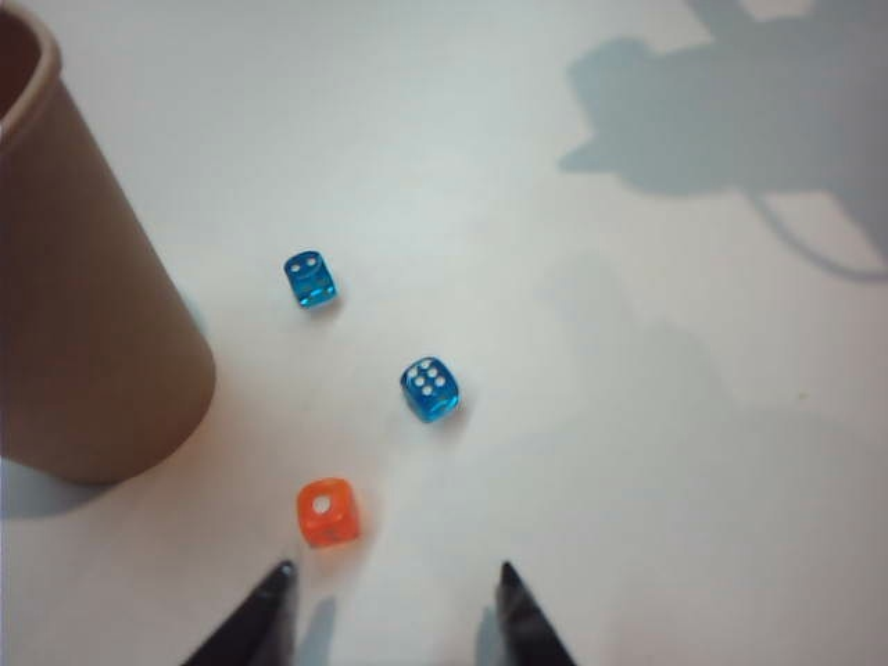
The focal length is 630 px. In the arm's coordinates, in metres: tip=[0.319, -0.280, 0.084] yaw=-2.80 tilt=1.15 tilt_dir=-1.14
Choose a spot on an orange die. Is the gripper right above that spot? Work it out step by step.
Orange die: pixel (325, 502)
Going straight down, the gripper lands at: (454, 651)
Error right in the picture ≈ -0.027 m
Error up in the picture ≈ 0.028 m
Picture right, in the arm's axes = (cos(yaw), sin(yaw)) = (cos(-2.80), sin(-2.80)) = (-0.942, -0.335)
Picture up, in the arm's axes = (-sin(yaw), cos(yaw)) = (0.335, -0.942)
Move = error right × picture right + error up × picture up = -0.027 × (-0.942, -0.335) + 0.028 × (0.335, -0.942) = (0.035, -0.017) m
Goal = tip + move = (0.319, -0.280) + (0.035, -0.017) = (0.354, -0.297) m
Length of the move = √(0.035² + (-0.017)²) = 0.039 m
Lined up (within 0.02 m)? 0.039 ≥ 0.02, so no
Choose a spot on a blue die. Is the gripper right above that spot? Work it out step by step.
Blue die: pixel (430, 387)
Going straight down, the gripper lands at: (454, 651)
Error right in the picture ≈ -0.005 m
Error up in the picture ≈ 0.056 m
Picture right, in the arm's axes = (cos(yaw), sin(yaw)) = (cos(-2.80), sin(-2.80)) = (-0.942, -0.335)
Picture up, in the arm's axes = (-sin(yaw), cos(yaw)) = (0.335, -0.942)
Move = error right × picture right + error up × picture up = -0.005 × (-0.942, -0.335) + 0.056 × (0.335, -0.942) = (0.023, -0.051) m
Goal = tip + move = (0.319, -0.280) + (0.023, -0.051) = (0.342, -0.331) m
Length of the move = √(0.023² + (-0.051)²) = 0.056 m
Lined up (within 0.02 m)? 0.056 ≥ 0.02, so no
